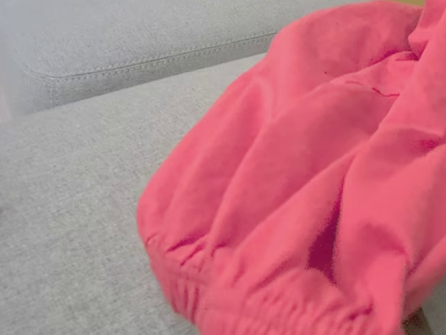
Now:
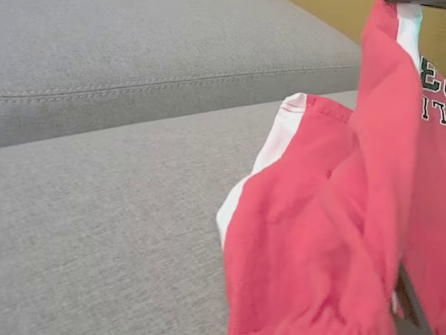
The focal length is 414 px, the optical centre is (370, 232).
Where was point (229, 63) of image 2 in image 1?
[256, 25]
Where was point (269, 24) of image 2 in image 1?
out of view
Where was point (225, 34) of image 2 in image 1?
[252, 1]
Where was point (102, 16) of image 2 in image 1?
[147, 3]
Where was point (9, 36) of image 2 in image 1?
[76, 29]
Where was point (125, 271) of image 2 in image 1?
[159, 151]
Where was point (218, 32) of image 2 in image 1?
[245, 1]
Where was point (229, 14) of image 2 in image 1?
out of view
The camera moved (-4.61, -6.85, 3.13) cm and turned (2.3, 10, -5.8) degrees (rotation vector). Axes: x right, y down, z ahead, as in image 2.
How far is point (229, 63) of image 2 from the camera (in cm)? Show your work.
Match in image 1: (256, 25)
Lens distortion: small
With the camera's turn undone = (256, 25) rotated by (-2.3, -10, 5.8) degrees = (199, 19)
Parallax in y = 19 - 63 = -44 px
Pixels from centre = 19 - 232 = -213 px
Depth = (focal length * move down - pixels from centre * move ahead) / parallax = (414 * (-6.85) - (-213) * 3.13) / (-44) = (-2835.9 - (-666.69)) / (-44) = -2169.21 / (-44) = 49.3 cm
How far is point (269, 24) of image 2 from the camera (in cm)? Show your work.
Match in image 1: out of view, so can't triangulate
Depth by eye: about 57.0 cm
